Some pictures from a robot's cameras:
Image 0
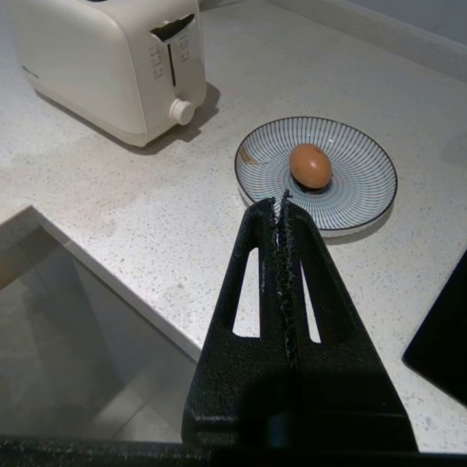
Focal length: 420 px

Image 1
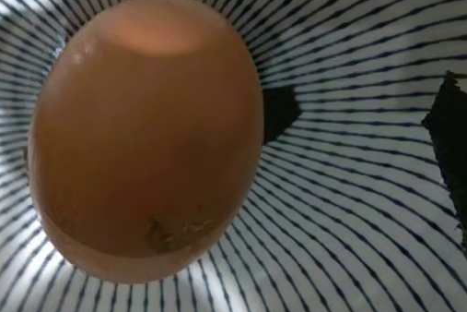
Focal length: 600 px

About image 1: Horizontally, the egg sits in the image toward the left.
